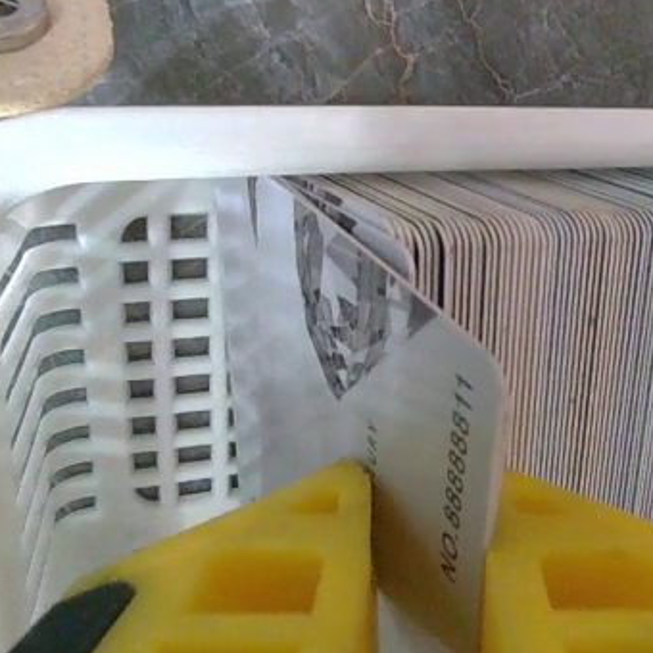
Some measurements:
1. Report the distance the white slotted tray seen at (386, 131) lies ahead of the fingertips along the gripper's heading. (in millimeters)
18
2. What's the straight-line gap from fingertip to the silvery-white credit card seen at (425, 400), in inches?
1.0
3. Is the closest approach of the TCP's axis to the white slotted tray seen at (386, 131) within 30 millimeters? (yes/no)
No.
